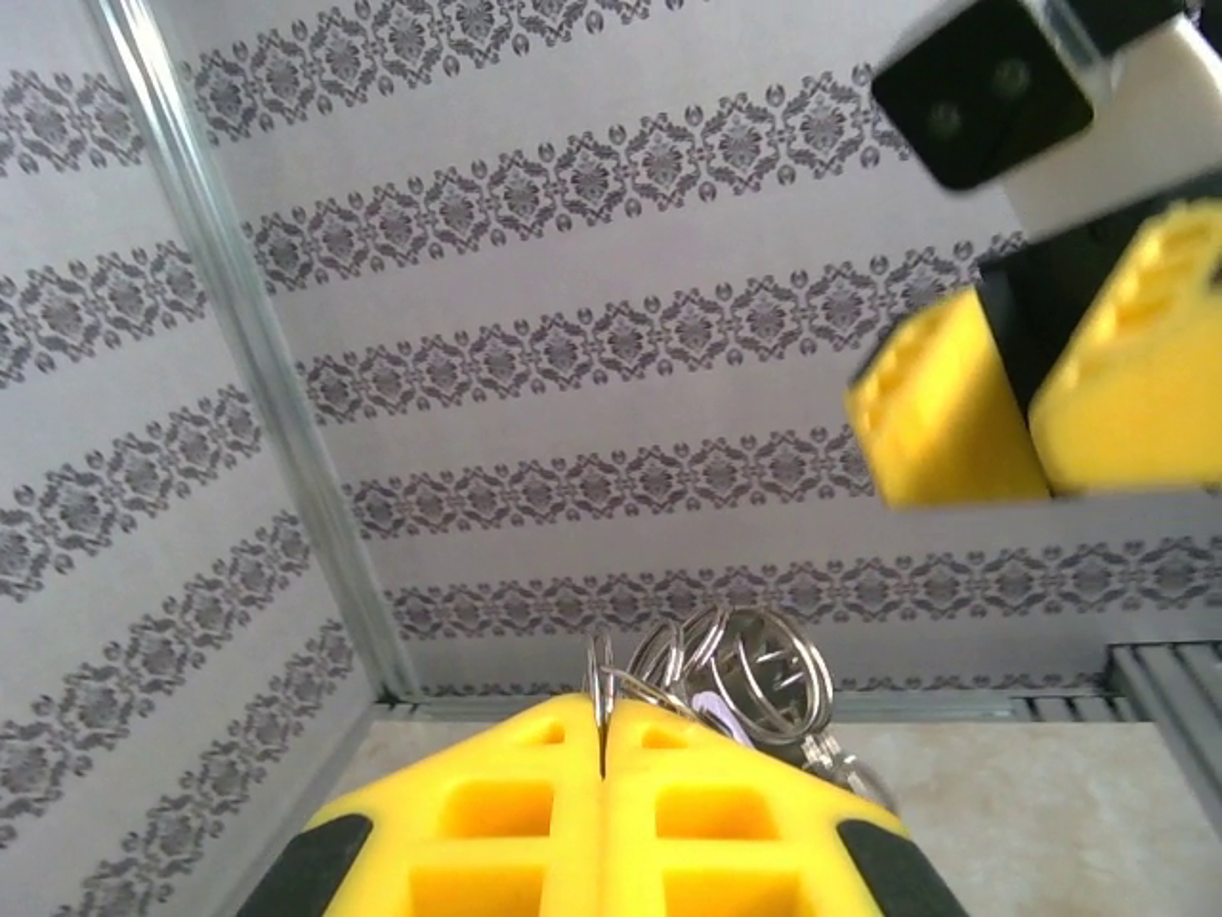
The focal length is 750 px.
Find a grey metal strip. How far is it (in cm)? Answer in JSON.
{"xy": [197, 180], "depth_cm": 65.8}
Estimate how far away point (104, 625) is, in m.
0.567
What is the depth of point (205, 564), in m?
0.661
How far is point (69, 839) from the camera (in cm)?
52.5
